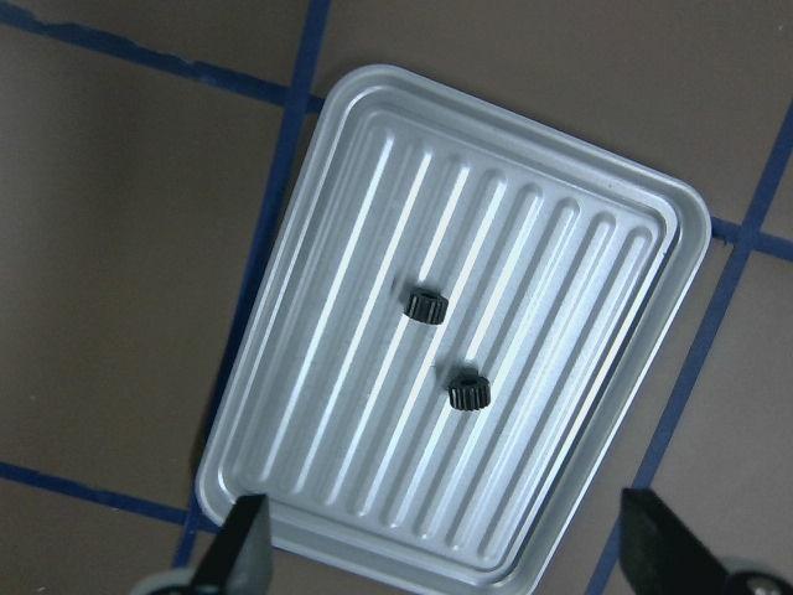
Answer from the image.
* **the tray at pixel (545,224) left-right relation to gripper:** Right.
* **tool-frame up/down offset to the tray:** Up by 3.3 in.
